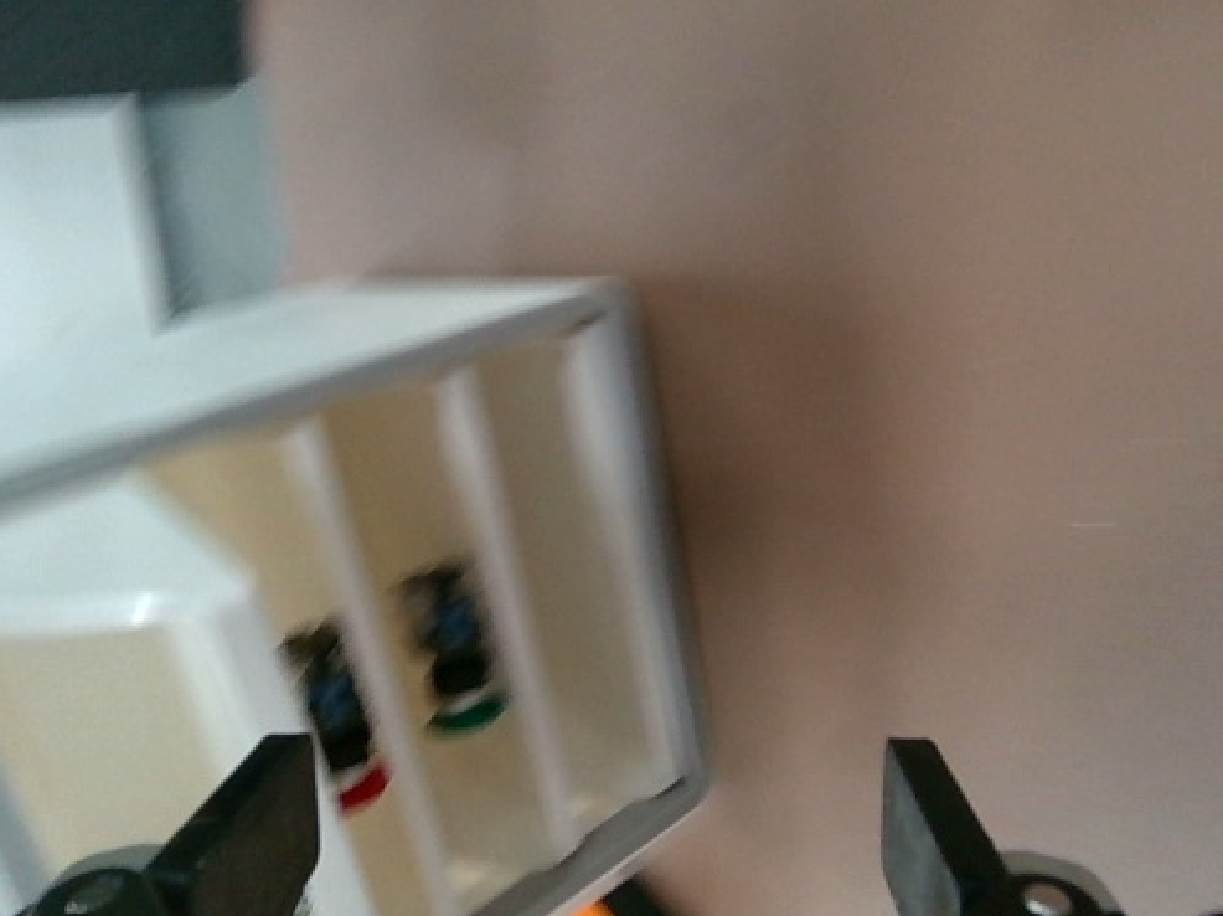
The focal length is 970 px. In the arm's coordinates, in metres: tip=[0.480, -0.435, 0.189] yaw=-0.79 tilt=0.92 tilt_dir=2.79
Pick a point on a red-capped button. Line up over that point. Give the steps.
Red-capped button: at (346, 745)
Going straight down, the gripper lands at: (1139, 452)
Error right in the image ≈ -0.229 m
Error up in the image ≈ -0.170 m
Image right, in the arm's axes = (cos(yaw), sin(yaw)) = (cos(-0.79), sin(-0.79)) = (0.704, -0.710)
Image up, in the arm's axes = (-sin(yaw), cos(yaw)) = (0.710, 0.704)
Move = error right × image right + error up × image up = -0.229 × (0.704, -0.710) + (-0.170) × (0.710, 0.704) = (-0.282, 0.043) m
Goal = tip + move = (0.480, -0.435) + (-0.282, 0.043) = (0.198, -0.392) m
Distance to move = √((-0.282)² + 0.043²) = 0.285 m
Lined up before moving (within 0.02 m)? 0.285 ≥ 0.02, so no
